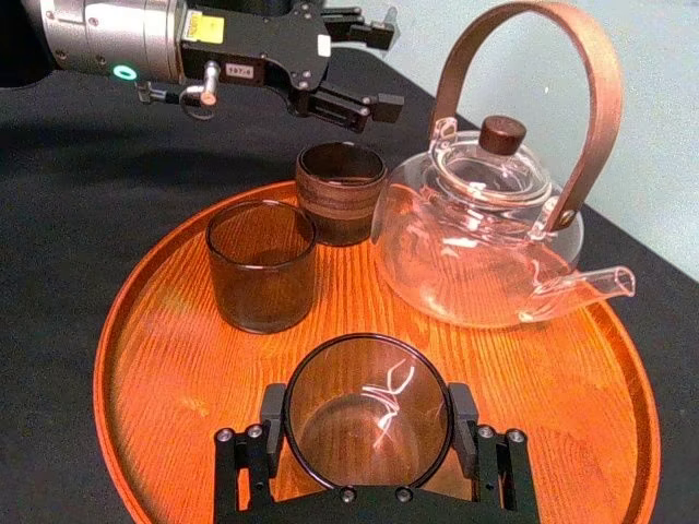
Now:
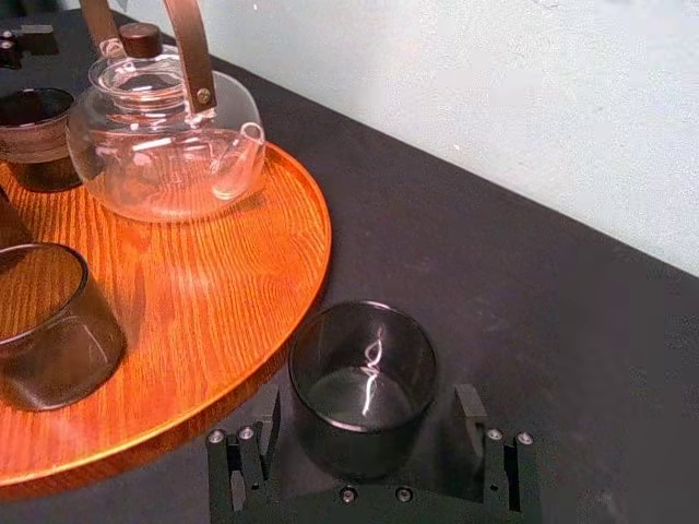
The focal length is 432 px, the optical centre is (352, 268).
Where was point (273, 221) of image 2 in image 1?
[564, 356]
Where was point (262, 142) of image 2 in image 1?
[631, 294]
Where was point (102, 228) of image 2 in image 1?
[378, 304]
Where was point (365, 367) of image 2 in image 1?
out of view
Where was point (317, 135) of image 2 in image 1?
[596, 251]
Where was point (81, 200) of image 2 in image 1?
[356, 263]
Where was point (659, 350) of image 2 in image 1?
out of view
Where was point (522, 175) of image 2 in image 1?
out of view
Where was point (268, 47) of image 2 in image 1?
[546, 134]
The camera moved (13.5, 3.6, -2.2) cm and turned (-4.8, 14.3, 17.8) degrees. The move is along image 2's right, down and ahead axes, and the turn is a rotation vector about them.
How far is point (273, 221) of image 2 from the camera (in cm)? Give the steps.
Same point in image 1: (564, 356)
Lens distortion: small
With the camera's turn undone = (564, 356) rotated by (4.8, -14.3, -17.8) degrees = (452, 267)
Shift in x = 452 - 273 = 179 px
Pixels from centre = 452 - 352 = 100 px
Depth = (focal length * move right - pixels from centre * move ahead) / shift = (432 * 13.5 - 100 * (-2.2)) / 179 = (5832 - (-220)) / 179 = 6052 / 179 = 33.8 cm
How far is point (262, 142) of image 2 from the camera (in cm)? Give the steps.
Same point in image 1: (631, 294)
Lens distortion: small
With the camera's turn undone = (631, 294) rotated by (4.8, -14.3, -17.8) degrees = (490, 196)
Shift in x = 490 - 262 = 228 px
Pixels from centre = 490 - 352 = 138 px
Depth = (focal length * move right - pixels from centre * move ahead) / shift = (432 * 13.5 - 138 * (-2.2)) / 228 = (5832 - (-303.6)) / 228 = 6135.6 / 228 = 26.9 cm
